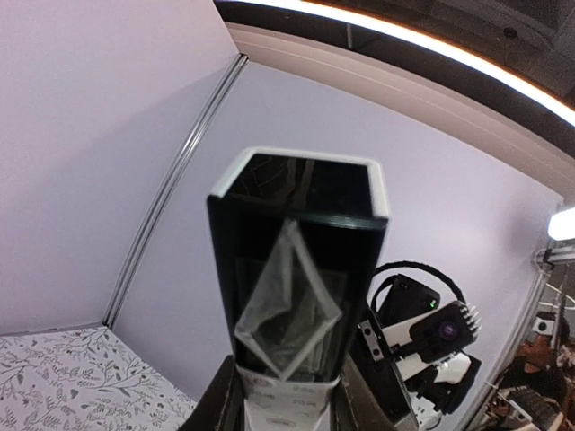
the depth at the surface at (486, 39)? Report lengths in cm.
Close to 176.1 cm.
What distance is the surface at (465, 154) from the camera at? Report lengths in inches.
The surface at (465, 154) sits about 27.6 in away.
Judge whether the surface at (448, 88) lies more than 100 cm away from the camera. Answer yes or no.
Yes.
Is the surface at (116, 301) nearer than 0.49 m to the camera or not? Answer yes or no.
No.
